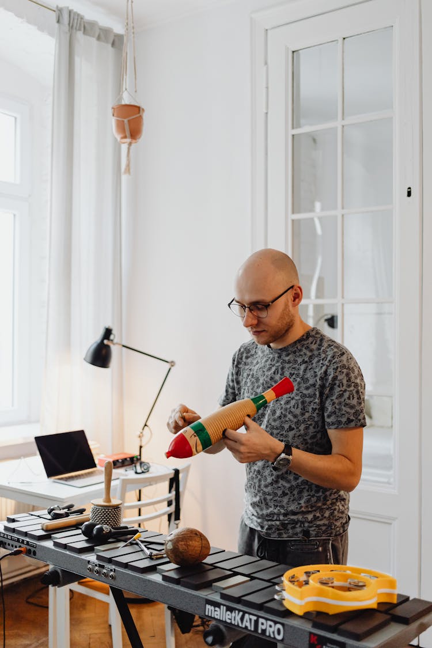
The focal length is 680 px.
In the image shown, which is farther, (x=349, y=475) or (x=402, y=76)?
(x=402, y=76)

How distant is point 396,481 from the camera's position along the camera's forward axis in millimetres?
2996

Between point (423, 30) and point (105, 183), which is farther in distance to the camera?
point (105, 183)

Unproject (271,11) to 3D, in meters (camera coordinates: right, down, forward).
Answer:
(0.28, -1.55, 3.35)

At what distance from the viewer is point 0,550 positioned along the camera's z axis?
3.29 metres

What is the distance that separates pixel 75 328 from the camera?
3672 millimetres

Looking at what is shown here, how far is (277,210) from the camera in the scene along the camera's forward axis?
3.38 metres

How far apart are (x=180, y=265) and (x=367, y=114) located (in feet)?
4.21

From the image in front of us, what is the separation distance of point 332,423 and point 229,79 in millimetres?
2392

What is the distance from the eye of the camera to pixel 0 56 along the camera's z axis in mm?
3828

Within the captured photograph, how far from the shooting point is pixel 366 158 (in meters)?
3.14

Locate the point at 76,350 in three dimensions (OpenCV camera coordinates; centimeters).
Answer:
(-76, 14, 367)

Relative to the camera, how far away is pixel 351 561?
312cm

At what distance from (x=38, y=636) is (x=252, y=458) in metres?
1.90

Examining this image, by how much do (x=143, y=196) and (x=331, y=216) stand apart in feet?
4.02

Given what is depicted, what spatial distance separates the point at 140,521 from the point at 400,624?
164 centimetres

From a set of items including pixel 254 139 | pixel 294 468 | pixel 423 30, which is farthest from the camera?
pixel 254 139

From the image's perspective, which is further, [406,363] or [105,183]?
[105,183]

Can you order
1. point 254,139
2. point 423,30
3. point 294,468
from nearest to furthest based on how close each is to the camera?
point 294,468, point 423,30, point 254,139

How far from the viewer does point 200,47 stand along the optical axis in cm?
369

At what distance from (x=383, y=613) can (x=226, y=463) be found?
2203 mm

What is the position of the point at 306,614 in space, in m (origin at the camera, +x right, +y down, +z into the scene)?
(0.18, 0.58, 1.34)

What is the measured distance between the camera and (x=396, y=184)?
9.89ft
